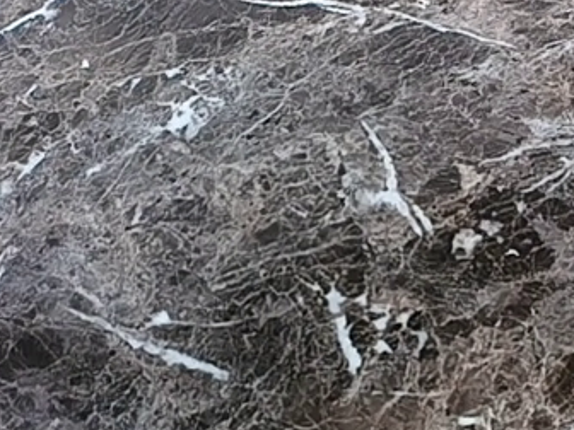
Give me the range from the camera to point (381, 265). (Unit: centimetres) 26.1 centimeters
At what distance from the camera does point (224, 420) appear (centimetres)? 23.6 centimeters
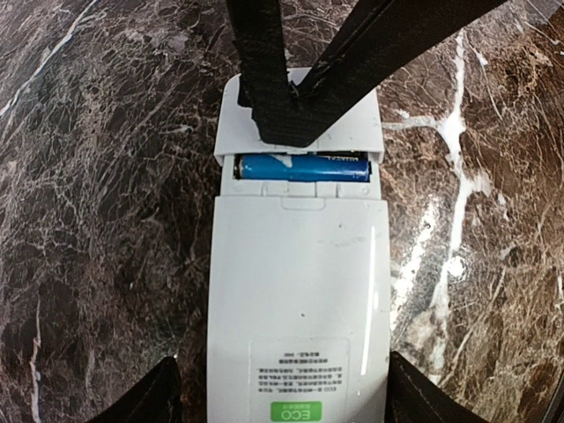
Give me the range from the camera to point (413, 99). (Unit: centimetres) 11.6 centimeters
At what distance from the camera does point (61, 298) appear (centimetres)? 10.3 centimeters
